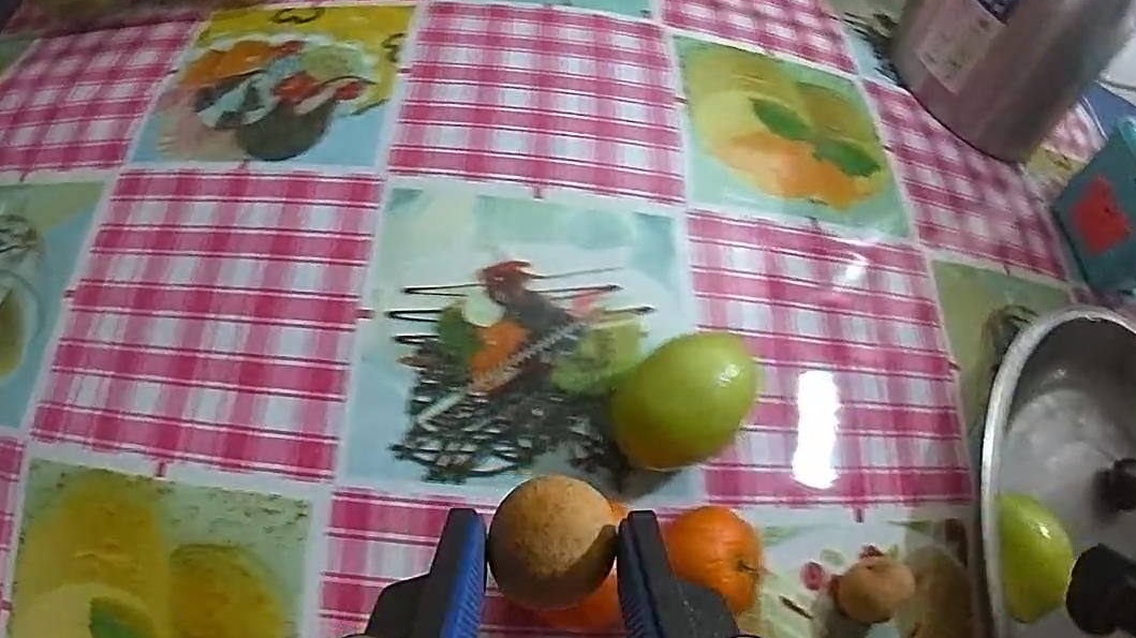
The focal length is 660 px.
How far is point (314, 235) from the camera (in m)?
0.240
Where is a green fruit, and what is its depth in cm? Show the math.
Pixel: (683, 400)
Edges: (615, 435), (755, 365)
Size in pixels = √((755 - 615)² + (435 - 365)²) = 157 px
True size ≈ 4.9 cm
Depth = focal length × true size / size in pixels = 660 × 4.9 / 157 = 20.6 cm
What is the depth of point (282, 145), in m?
0.255
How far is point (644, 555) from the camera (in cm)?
10.3
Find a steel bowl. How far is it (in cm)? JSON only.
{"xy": [1082, 395], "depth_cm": 25.7}
